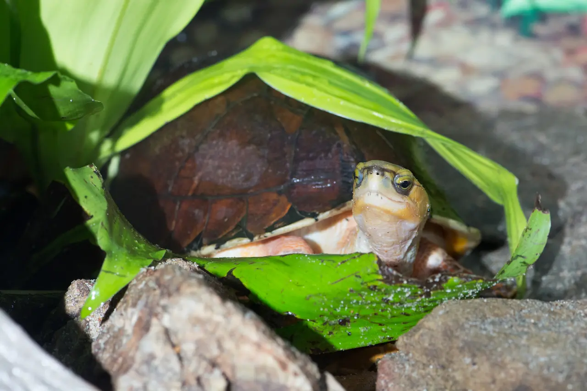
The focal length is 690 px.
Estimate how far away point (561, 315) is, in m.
0.262
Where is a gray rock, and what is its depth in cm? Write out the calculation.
Location: (196, 340)
Edge pixels: (108, 319), (342, 389)
Size in pixels = sqrt((342 - 108)**2 + (389 - 319)**2) = 244 px
Physical size ~ 8.1 cm
Depth = focal length * physical size / size in pixels = 690 * 8.1 / 244 = 22.9 cm
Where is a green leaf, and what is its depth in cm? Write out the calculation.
Location: (327, 98)
Edge pixels: (178, 81), (515, 178)
Size in pixels = sqrt((515 - 178)**2 + (178 - 81)**2) = 351 px
Physical size ~ 16.7 cm
Depth = focal length * physical size / size in pixels = 690 * 16.7 / 351 = 32.8 cm
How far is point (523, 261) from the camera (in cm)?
27.2
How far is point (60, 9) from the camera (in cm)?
30.4
